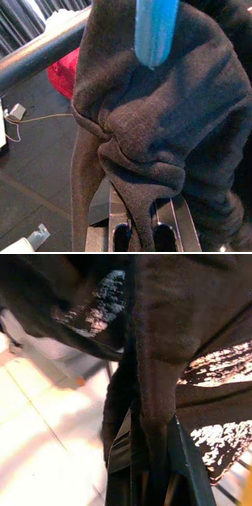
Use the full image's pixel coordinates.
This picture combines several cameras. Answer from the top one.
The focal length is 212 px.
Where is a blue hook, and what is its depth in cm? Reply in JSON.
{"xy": [156, 25], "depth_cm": 6.0}
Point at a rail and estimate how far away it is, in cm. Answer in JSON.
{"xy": [14, 65], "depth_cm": 14.7}
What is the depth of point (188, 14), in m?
0.06
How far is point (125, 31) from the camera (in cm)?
6.6
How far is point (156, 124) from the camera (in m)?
0.07
